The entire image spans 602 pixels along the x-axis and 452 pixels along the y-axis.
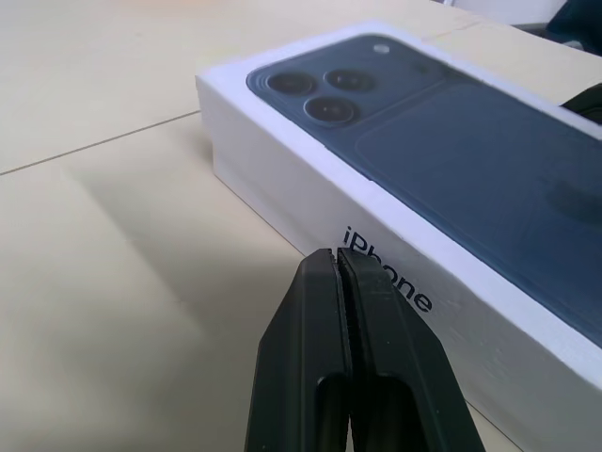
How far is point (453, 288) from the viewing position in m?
0.081

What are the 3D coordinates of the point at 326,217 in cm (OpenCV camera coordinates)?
(0.7, -0.3, 10.4)

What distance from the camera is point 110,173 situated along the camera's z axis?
148mm

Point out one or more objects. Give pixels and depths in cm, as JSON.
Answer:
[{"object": "lid", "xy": [442, 188], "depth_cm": 9.9}]

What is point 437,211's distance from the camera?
0.092 metres

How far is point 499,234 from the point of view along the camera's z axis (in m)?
0.090

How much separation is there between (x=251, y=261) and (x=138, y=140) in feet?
0.276

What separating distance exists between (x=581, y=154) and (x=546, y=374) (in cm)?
8.1

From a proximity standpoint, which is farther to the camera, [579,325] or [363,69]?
[363,69]

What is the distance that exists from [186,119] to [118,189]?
0.188ft

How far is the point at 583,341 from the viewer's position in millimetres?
75

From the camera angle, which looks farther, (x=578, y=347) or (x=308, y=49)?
(x=308, y=49)

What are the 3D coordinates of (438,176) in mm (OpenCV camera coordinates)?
(38, -14, 102)

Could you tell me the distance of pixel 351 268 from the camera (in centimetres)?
8.0

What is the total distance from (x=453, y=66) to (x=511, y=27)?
40.7cm

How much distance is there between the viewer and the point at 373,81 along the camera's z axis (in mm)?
134

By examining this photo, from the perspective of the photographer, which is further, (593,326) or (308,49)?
(308,49)

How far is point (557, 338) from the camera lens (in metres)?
0.074
